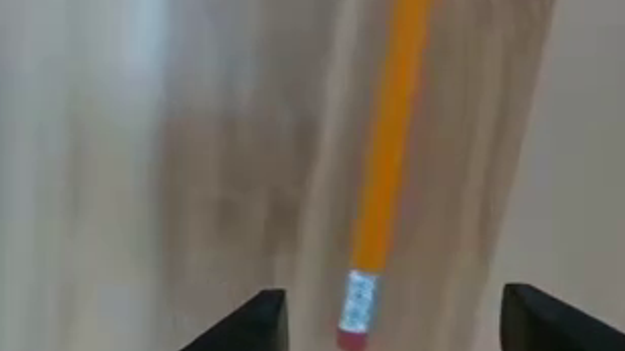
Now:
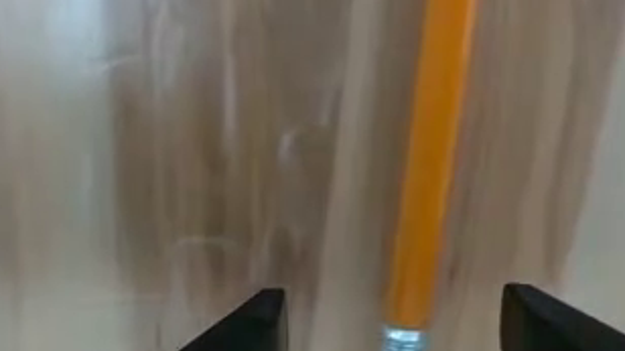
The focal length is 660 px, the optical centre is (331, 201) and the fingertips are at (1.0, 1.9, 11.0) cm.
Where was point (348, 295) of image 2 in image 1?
[322, 247]
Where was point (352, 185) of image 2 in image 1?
[329, 161]
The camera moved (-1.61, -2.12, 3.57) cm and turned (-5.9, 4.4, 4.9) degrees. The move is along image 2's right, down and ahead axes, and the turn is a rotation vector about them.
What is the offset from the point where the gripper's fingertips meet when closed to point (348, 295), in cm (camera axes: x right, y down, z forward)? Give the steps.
In image 1: (322, 247)
Lens distortion: small
Without the rotation = (322, 247) rotated by (5.9, -4.4, -4.9) degrees = (272, 182)
Shift in y = 182 - 295 = -113 px
Pixels from centre = 182 - 201 = -19 px
Depth = (focal length · move down - pixels from centre · move ahead) / shift = (660 · (-2.12) - (-19) · 3.57) / (-113) = (-1399.2 - (-67.83)) / (-113) = -1331.37 / (-113) = 11.8 cm
Right of the camera = (x - centre x) · depth / focal length = (348 - 331) · 11.8 / 660 = 0.3 cm
Down from the camera = (y - centre y) · depth / focal length = (295 - 201) · 11.8 / 660 = 1.7 cm
From the fingertips = (right, down, depth) - fingertips = (0.3, 1.7, 11.8) - (1.0, 1.9, 11.0) = (-0.7, -0.2, 0.8) cm
Between the fingers? maybe
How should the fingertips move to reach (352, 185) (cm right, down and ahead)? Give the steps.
In image 1: (329, 161)
Lens distortion: small
Without the rotation = (329, 161) rotated by (5.9, -4.4, -4.9) degrees = (271, 94)
Shift in y = 94 - 185 = -91 px
Pixels from centre = 94 - 201 = -107 px
Depth = (focal length · move down - pixels from centre · move ahead) / shift = (660 · (-2.12) - (-107) · 3.57) / (-91) = (-1399.2 - (-381.99)) / (-91) = -1017.21 / (-91) = 11.2 cm
Right of the camera = (x - centre x) · depth / focal length = (352 - 331) · 11.2 / 660 = 0.4 cm
Down from the camera = (y - centre y) · depth / focal length = (185 - 201) · 11.2 / 660 = -0.3 cm
From the fingertips = (right, down, depth) - fingertips = (0.4, -0.3, 11.2) - (1.0, 1.9, 11.0) = (-0.6, -2.2, 0.2) cm
Between the fingers? no
